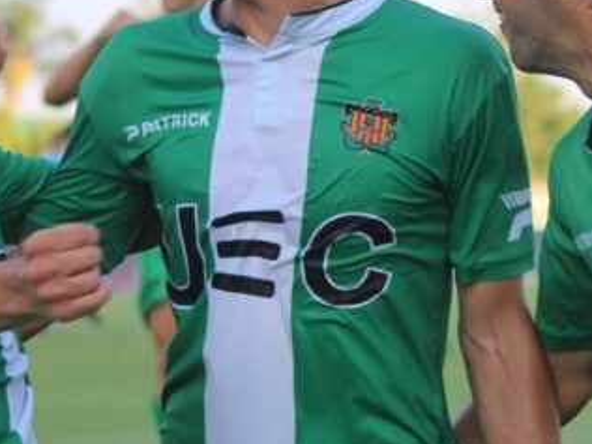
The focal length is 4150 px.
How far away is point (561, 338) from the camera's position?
8.89 meters

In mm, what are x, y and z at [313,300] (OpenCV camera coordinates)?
(35, 156, 8249)

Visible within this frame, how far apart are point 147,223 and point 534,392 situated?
3.35 feet

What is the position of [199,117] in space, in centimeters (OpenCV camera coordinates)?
(-20, -21, 848)

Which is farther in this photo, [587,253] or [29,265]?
[587,253]

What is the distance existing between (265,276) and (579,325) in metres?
0.88

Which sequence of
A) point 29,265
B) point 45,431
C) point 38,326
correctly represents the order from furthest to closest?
point 45,431 → point 38,326 → point 29,265

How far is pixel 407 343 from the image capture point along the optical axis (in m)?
8.35

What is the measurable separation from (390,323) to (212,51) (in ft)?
2.38

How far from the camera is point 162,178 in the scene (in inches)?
334

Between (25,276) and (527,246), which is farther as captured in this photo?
(527,246)

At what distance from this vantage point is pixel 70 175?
8.90 m

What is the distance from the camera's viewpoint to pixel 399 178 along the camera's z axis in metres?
8.34

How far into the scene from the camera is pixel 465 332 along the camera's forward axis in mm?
8683

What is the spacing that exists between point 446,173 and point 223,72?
20.3 inches

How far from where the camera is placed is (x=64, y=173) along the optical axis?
8904 millimetres

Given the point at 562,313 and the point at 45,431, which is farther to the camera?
the point at 45,431

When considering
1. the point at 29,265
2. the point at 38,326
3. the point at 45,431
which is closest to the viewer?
the point at 29,265

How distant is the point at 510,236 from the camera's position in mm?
8484

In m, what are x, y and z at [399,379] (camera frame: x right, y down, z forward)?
(0.21, 0.31, 8.30)

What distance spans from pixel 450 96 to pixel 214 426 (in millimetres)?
821

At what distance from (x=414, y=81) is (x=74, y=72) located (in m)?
11.5

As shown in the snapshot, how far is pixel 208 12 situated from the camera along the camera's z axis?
8888mm
